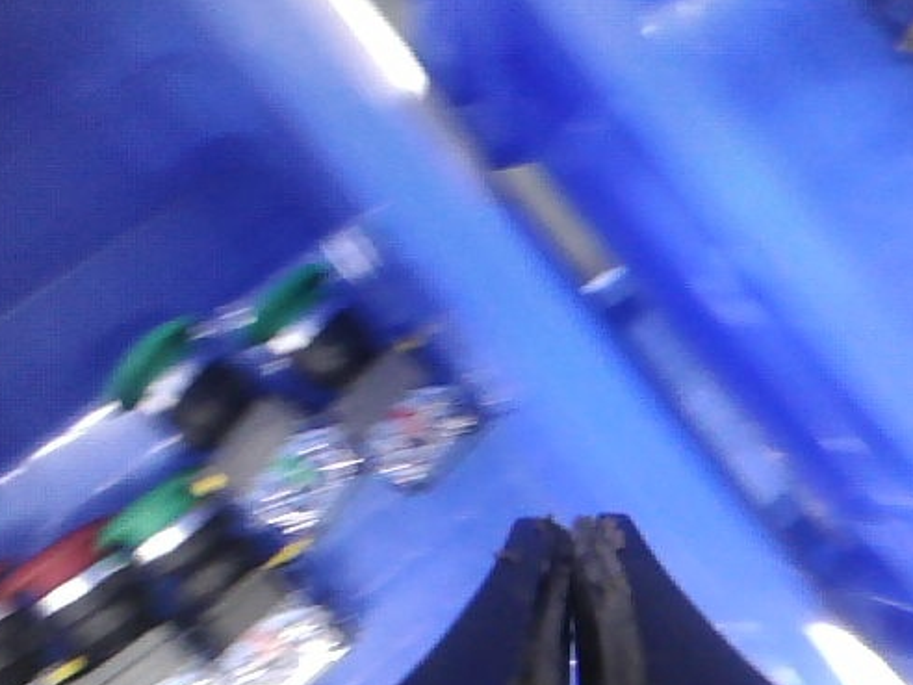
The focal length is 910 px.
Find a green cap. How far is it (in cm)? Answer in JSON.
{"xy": [164, 346], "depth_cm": 27.9}
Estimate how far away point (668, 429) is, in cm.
17.9
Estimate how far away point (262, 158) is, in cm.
31.2
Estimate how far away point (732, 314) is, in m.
0.193
